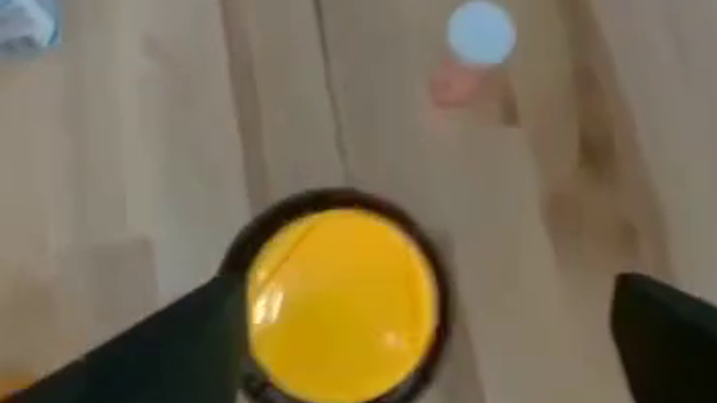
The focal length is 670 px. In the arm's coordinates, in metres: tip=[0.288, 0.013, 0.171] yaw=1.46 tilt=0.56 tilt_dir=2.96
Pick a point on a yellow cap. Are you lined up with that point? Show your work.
Yellow cap: at (339, 275)
Spot straight below the gripper: (415, 317)
Gap right in the image ≈ -0.018 m
Gap up in the image ≈ 0.009 m
Image right, in the arm's axes = (cos(yaw), sin(yaw)) = (cos(1.46), sin(1.46)) = (0.111, 0.994)
Image up, in the arm's axes = (-sin(yaw), cos(yaw)) = (-0.994, 0.111)
Move = gap right * image right + gap up * image up = -0.018 * (0.111, 0.994) + 0.009 * (-0.994, 0.111) = (-0.011, -0.017) m
New position = tip + move = (0.288, 0.013) + (-0.011, -0.017) = (0.277, -0.004) m
Length of the move = sqrt((-0.011)^2 + (-0.017)^2) = 0.02025 m
Lined up (within 0.02 m)? 0.02025 >= 0.02, so no
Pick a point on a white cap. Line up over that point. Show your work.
White cap: at (479, 29)
Spot straight below the gripper: (415, 317)
Gap right in the image ≈ 0.033 m
Gap up in the image ≈ 0.111 m
Image right, in the arm's axes = (cos(yaw), sin(yaw)) = (cos(1.46), sin(1.46)) = (0.111, 0.994)
Image up, in the arm's axes = (-sin(yaw), cos(yaw)) = (-0.994, 0.111)
Move = gap right * image right + gap up * image up = 0.033 * (0.111, 0.994) + 0.111 * (-0.994, 0.111) = (-0.107, 0.045) m
New position = tip + move = (0.288, 0.013) + (-0.107, 0.045) = (0.181, 0.058) m
Length of the move = sqrt((-0.107)^2 + 0.045^2) = 0.116 m
Lined up before the move (within 0.02 m)? 0.116 >= 0.02, so no
